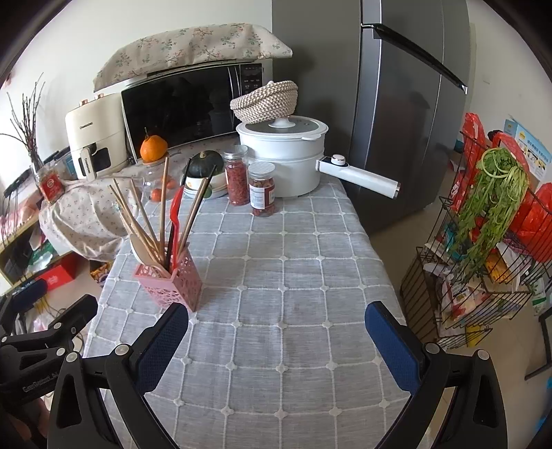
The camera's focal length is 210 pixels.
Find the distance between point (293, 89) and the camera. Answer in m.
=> 0.419 m
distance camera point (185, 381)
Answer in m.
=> 0.240 m
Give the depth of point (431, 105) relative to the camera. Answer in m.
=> 0.512 m
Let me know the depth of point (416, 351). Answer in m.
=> 0.062 m
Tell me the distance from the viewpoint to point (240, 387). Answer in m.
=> 0.241 m
